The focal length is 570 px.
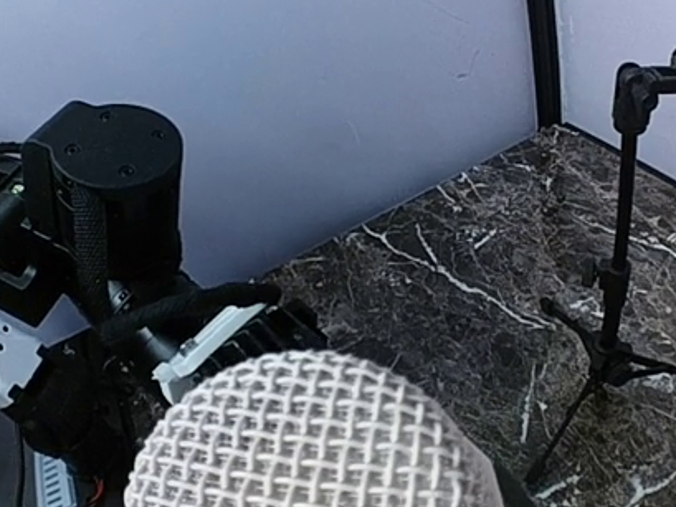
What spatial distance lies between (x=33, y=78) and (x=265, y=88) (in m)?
0.27

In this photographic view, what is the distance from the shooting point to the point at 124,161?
214mm

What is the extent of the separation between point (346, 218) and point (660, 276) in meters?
0.42

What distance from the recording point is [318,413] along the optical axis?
0.194 feet

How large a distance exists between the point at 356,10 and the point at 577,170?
0.36 m

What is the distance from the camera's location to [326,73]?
26.19 inches

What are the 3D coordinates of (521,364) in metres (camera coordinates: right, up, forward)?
(0.175, -0.108, 0.519)

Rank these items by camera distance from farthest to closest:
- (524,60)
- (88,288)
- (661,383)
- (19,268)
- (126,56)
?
(524,60) > (126,56) > (661,383) > (19,268) > (88,288)

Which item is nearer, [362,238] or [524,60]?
[362,238]

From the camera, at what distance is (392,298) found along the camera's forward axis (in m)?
0.63

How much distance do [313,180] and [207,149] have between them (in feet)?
0.50

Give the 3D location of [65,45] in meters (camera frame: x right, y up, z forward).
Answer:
(-0.286, 0.213, 0.515)

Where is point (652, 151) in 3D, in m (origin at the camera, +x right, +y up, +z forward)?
(0.428, 0.132, 0.681)

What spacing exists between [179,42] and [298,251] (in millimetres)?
335

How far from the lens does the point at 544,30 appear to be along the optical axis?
749 mm

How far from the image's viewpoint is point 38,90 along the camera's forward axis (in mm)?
526

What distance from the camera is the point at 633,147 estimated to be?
0.30 metres

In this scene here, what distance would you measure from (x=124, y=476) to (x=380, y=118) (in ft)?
1.75

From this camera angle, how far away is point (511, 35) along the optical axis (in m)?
0.75

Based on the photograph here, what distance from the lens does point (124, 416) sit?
1.832 feet

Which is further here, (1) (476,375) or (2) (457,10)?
(2) (457,10)

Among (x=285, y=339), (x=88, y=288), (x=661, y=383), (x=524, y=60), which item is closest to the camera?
(x=285, y=339)

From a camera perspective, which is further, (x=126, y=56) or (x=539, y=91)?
(x=539, y=91)
